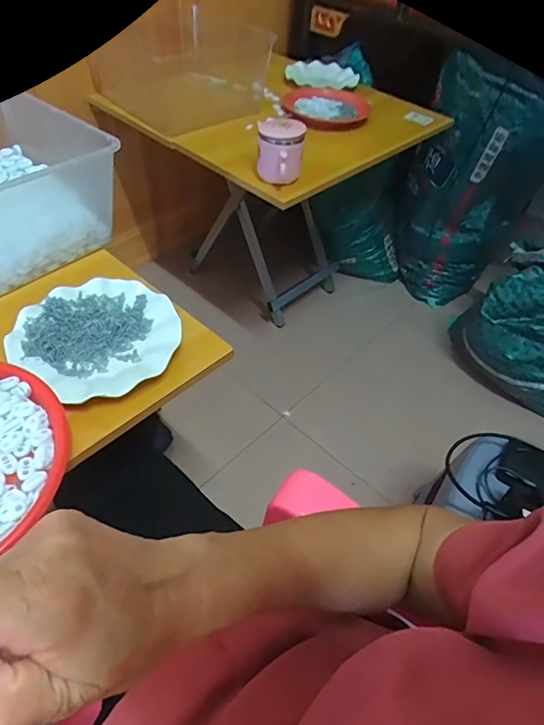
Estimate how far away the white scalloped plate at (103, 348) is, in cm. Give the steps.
Endpoints: (4, 341), (181, 341)
Actual size ~ 20.2 cm
Size in pixels = 181 - 4 = 177 px
Focal length ~ 470 px
Depth = focal length * actual size / size in pixels = 470 * 20.2 / 177 = 53.6 cm
